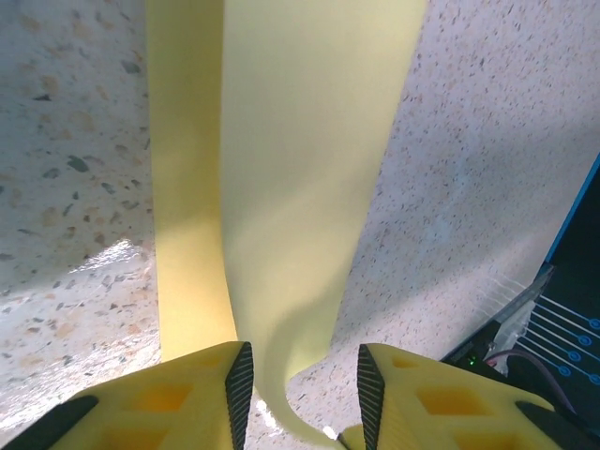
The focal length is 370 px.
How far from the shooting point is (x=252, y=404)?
0.614 feet

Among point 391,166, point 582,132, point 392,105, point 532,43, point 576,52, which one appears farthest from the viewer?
point 582,132

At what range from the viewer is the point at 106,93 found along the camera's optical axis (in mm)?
85

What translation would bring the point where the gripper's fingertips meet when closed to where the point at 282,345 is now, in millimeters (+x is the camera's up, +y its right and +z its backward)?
(-24, -10, -84)

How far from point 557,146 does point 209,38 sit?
0.359m

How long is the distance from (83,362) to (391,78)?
0.149m

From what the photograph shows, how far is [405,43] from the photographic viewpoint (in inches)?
5.62

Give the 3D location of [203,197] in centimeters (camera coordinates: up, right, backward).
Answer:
(0.8, -2.9, -11.2)

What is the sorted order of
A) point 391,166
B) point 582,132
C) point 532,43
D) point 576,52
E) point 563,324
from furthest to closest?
point 563,324, point 582,132, point 576,52, point 532,43, point 391,166

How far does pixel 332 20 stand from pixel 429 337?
299 mm

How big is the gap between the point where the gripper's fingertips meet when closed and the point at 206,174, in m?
0.059

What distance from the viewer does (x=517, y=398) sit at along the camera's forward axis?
62 millimetres

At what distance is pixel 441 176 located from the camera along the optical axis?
8.32 inches

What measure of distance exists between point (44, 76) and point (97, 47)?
0.041 ft

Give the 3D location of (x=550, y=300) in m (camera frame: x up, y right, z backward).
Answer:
(-0.132, 0.436, -0.628)

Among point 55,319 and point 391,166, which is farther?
point 391,166

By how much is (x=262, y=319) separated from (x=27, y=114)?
11.0cm

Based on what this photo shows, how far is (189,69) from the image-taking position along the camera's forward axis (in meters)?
0.094

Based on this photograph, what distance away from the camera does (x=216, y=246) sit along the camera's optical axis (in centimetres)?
12.2

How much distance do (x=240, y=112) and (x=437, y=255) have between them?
0.654 ft

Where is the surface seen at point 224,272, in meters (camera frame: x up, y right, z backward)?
(-0.017, -0.027, -0.129)

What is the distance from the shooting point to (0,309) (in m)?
0.091

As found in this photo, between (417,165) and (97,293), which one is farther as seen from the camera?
(417,165)

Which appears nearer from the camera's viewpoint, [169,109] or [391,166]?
[169,109]

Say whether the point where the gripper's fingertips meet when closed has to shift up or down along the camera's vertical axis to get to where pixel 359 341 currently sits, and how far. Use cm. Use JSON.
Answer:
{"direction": "down", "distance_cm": 4.2}

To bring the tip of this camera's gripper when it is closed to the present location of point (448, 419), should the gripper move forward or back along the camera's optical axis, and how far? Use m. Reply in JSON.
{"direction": "back", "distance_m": 0.037}

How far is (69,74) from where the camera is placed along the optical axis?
0.079 m
